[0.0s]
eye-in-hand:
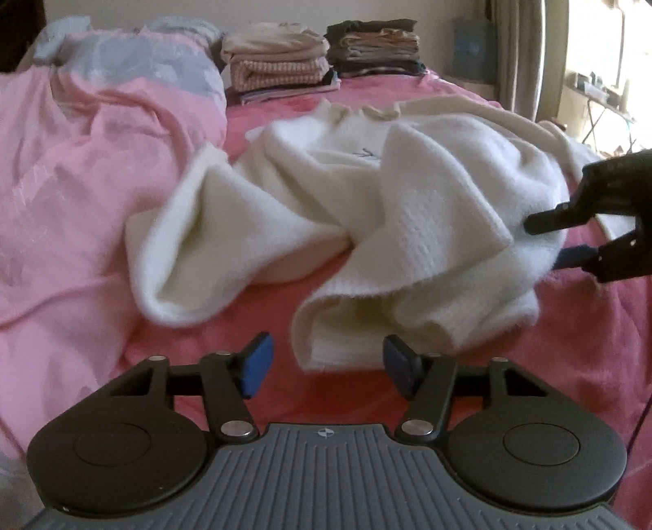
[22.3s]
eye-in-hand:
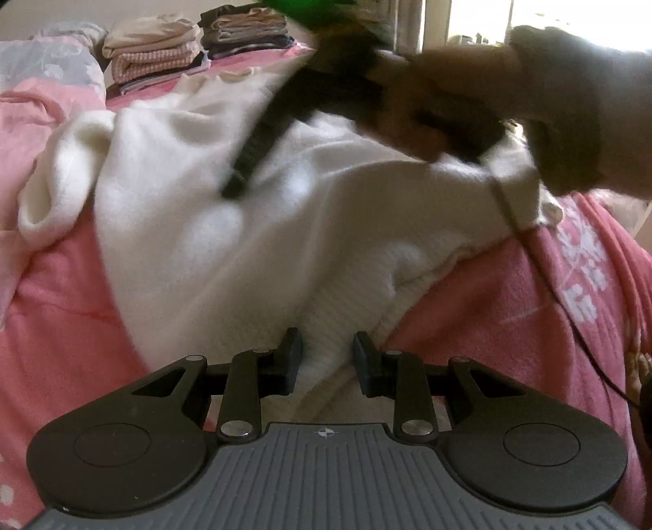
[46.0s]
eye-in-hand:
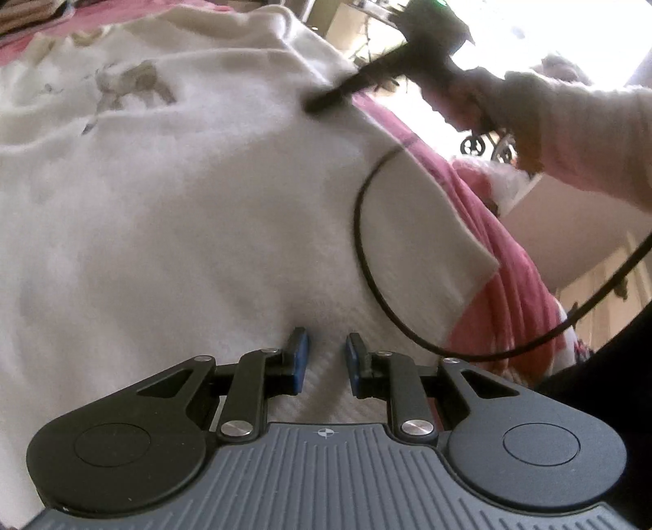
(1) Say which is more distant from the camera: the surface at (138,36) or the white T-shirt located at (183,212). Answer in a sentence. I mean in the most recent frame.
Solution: The surface at (138,36) is deeper.
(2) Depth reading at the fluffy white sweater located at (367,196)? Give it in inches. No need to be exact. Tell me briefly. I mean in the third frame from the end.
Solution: 10 inches from the camera.
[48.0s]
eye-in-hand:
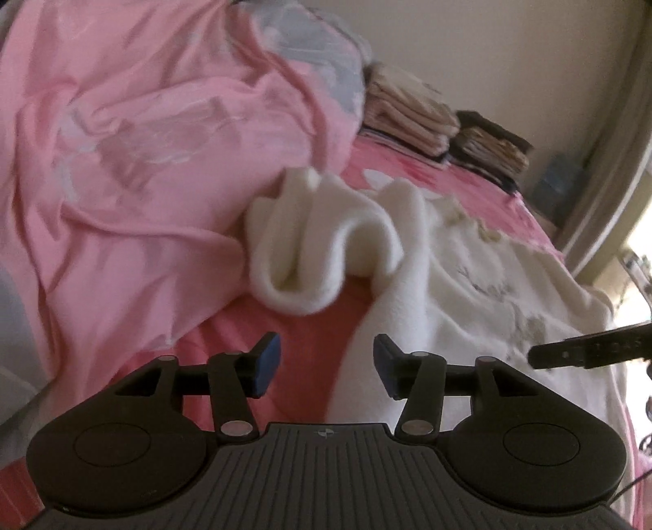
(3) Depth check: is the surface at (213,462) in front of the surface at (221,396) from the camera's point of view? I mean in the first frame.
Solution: Yes
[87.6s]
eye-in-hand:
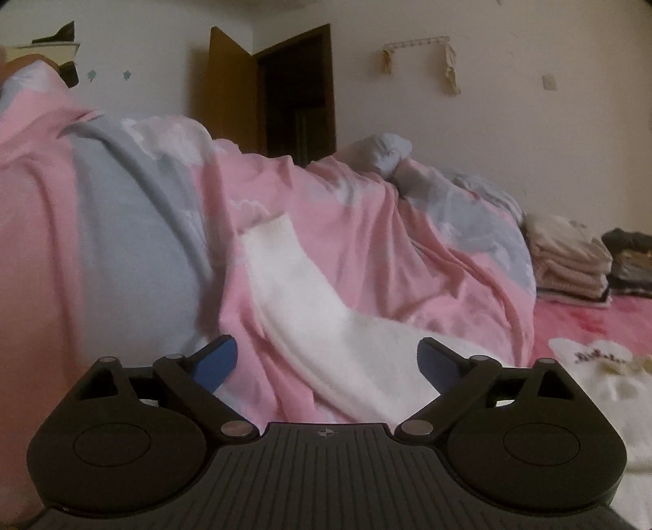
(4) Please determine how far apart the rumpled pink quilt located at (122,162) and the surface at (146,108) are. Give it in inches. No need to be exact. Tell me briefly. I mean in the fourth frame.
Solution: approx 3 inches
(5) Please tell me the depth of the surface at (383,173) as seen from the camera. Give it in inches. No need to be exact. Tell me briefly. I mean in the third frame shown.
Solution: Depth: 9 inches.
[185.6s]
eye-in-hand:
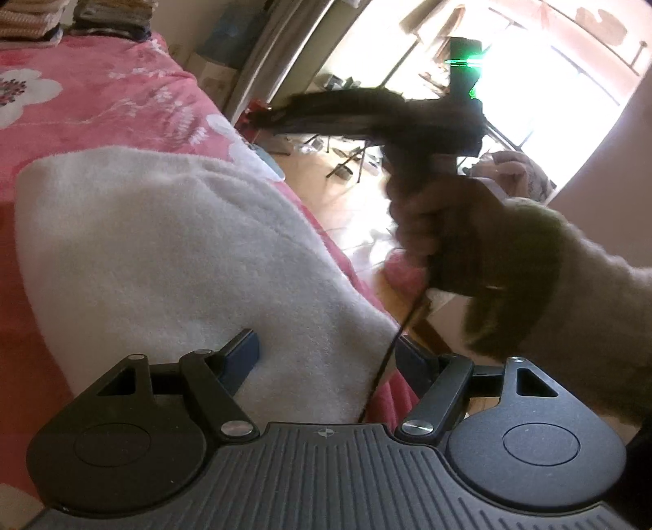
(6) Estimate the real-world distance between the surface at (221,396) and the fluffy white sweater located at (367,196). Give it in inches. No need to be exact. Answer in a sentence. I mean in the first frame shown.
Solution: My estimate is 9 inches.
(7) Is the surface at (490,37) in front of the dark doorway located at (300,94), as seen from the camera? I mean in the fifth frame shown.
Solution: Yes
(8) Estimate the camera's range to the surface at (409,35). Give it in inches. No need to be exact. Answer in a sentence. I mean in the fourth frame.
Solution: That's 46 inches.
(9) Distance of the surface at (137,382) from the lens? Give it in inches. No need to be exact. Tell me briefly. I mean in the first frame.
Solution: Roughly 3 inches.
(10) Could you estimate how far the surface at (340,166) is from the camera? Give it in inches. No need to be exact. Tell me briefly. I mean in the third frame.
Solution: About 9 inches.
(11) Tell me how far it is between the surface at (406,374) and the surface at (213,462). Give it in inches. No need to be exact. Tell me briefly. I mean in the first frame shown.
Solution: Approximately 3 inches.
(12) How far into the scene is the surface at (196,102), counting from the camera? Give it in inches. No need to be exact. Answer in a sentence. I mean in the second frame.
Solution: It's roughly 15 inches from the lens.
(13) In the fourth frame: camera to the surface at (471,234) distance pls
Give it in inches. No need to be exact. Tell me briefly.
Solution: 18 inches from the camera.
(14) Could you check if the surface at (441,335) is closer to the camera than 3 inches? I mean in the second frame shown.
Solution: No
